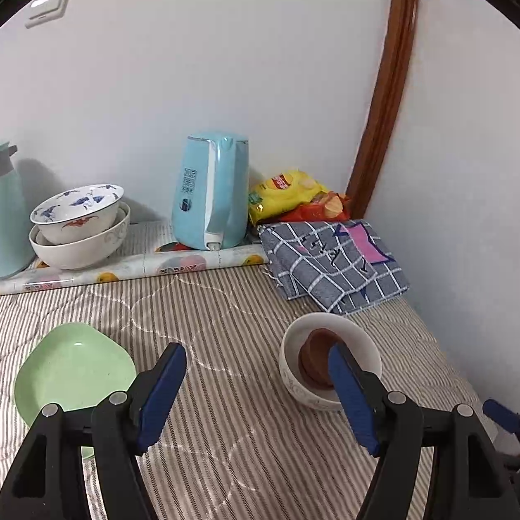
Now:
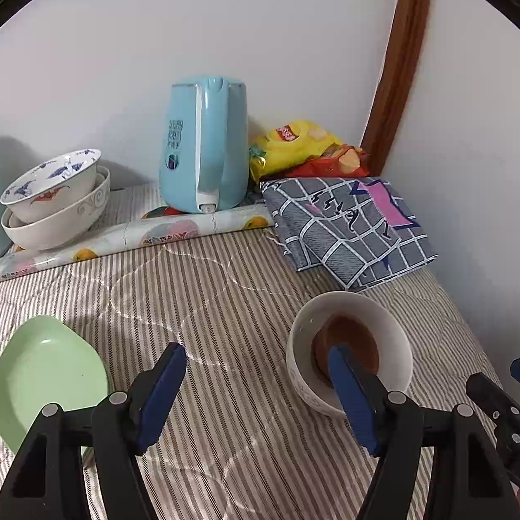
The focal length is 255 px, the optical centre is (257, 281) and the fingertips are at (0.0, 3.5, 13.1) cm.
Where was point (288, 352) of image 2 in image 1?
[280, 361]
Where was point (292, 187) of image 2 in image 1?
[284, 230]
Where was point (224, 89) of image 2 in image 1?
[233, 147]
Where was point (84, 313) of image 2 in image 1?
[108, 326]
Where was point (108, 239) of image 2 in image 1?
[128, 266]
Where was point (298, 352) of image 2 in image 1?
[289, 361]
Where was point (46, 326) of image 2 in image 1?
[79, 331]
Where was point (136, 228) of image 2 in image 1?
[153, 258]
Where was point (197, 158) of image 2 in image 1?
[208, 203]
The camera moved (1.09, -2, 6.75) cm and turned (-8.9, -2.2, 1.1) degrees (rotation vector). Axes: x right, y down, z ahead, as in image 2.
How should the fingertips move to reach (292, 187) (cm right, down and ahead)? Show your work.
Same point in image 1: (284, 230)
Lens distortion: small
Without the rotation = (284, 230) rotated by (8.9, 2.2, -1.1) degrees = (294, 186)
Parallax in x = 294 − 292 = 2 px, too small to triangulate
Estimated depth ≈ 33.3 cm
Right of the camera ≈ 4.8 cm
Down from the camera ≈ -13.0 cm
Offset = (right, down, depth) − fingertips = (4.8, -13.0, 33.3) − (0.0, 3.5, 13.1) = (4.8, -16.5, 20.2) cm
Would closing now pinch that exact spot? no
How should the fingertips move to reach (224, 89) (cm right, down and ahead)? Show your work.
Same point in image 1: (233, 147)
Lens distortion: too large to triangulate
Estimated depth ≈ 21.7 cm
Right of the camera ≈ -3.6 cm
Down from the camera ≈ -21.0 cm
Offset = (right, down, depth) − fingertips = (-3.6, -21.0, 21.7) − (0.0, 3.5, 13.1) = (-3.6, -24.5, 8.6) cm
Would closing now pinch that exact spot? no
